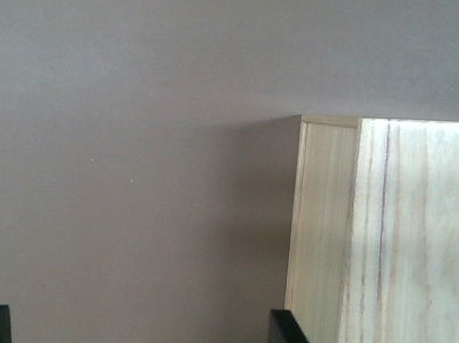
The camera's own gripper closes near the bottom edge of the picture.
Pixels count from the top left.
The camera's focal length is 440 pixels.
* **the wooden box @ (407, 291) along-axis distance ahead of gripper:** 29.6 cm.
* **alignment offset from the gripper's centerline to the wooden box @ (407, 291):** 26.6 cm to the right and 9.6 cm down.
